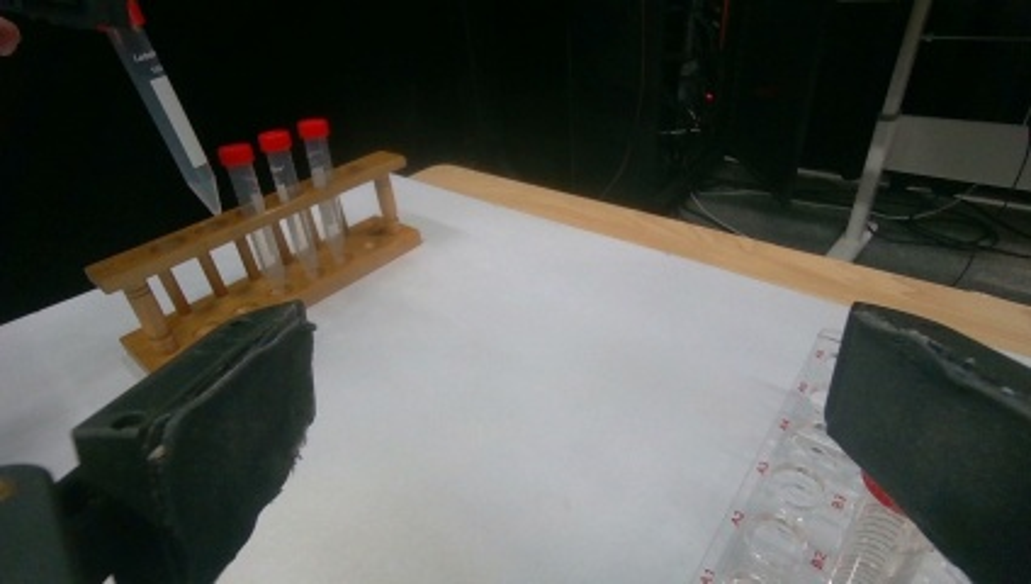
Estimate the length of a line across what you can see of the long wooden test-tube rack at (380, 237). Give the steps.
Physical size ≈ 21.7 cm
Edge pixels: (134, 312), (396, 207)
Size in the image = √((396 - 134)² + (312 - 207)²) = 282 px
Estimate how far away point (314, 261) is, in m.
0.436
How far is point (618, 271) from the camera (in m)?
0.429
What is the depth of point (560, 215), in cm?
56.9
